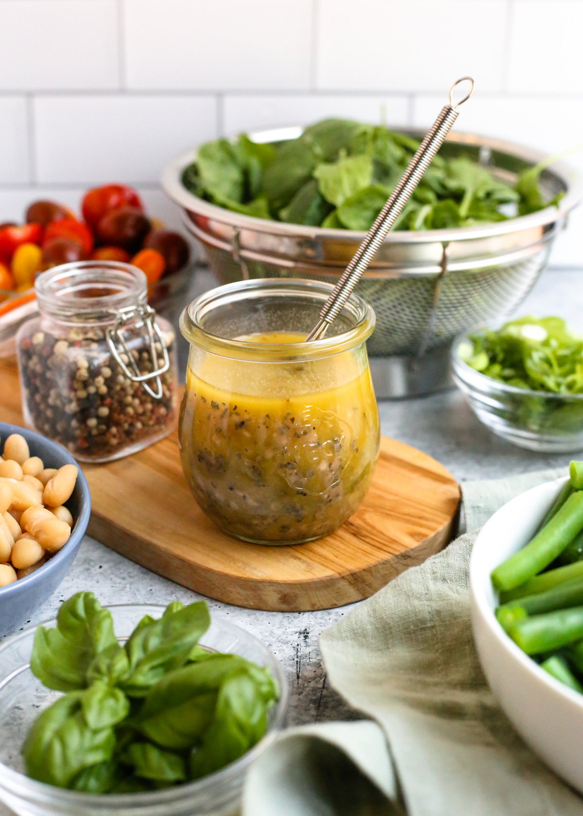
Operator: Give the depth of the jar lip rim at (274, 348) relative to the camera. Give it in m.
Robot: 0.426 m
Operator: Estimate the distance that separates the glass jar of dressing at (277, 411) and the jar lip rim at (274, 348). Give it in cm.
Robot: 2.2 cm
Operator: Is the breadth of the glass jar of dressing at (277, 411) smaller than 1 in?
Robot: no
